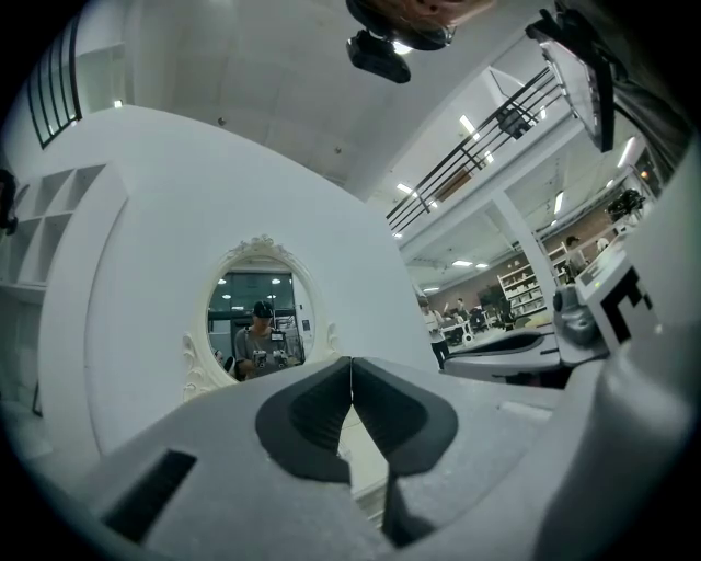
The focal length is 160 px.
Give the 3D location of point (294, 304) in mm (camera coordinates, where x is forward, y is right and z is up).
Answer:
(757, -269, -123)

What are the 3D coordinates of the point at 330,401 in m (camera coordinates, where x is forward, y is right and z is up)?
(0.082, -0.012, -0.071)

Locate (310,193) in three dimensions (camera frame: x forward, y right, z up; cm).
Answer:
(107.5, -28.4, 59.8)

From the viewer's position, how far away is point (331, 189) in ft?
4.06

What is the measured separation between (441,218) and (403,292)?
2.58 m

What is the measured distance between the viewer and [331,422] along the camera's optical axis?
79mm

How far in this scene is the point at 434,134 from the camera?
3.35 metres

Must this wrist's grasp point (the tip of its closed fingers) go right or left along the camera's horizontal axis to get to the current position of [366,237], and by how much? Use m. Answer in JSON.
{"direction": "right", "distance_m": 0.107}

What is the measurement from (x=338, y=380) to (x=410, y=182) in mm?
5890

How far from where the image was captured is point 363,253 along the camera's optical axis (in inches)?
43.46

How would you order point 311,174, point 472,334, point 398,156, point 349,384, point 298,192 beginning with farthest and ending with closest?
point 472,334, point 398,156, point 311,174, point 298,192, point 349,384

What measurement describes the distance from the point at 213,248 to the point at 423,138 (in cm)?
531.5

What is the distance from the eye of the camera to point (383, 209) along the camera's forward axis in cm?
563.3

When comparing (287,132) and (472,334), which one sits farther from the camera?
(472,334)

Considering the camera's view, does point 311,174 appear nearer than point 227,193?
No

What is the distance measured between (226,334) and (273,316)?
0.21 meters

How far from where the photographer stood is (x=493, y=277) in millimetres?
4712

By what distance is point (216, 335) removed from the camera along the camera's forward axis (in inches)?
20.68

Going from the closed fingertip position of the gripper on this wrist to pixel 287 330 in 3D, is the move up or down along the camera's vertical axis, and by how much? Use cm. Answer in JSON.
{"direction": "down", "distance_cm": 18.0}

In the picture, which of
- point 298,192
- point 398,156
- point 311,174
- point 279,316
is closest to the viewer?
point 279,316

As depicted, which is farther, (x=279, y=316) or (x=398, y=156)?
(x=398, y=156)

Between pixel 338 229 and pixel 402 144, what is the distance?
14.709 feet

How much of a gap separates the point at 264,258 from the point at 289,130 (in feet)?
15.01

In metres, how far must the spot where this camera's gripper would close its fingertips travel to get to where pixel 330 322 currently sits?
0.67

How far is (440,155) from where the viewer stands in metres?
3.84

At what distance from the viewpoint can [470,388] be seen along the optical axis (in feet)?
0.19

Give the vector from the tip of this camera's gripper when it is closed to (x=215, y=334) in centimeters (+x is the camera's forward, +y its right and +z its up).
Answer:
(41.4, -53.8, -16.8)
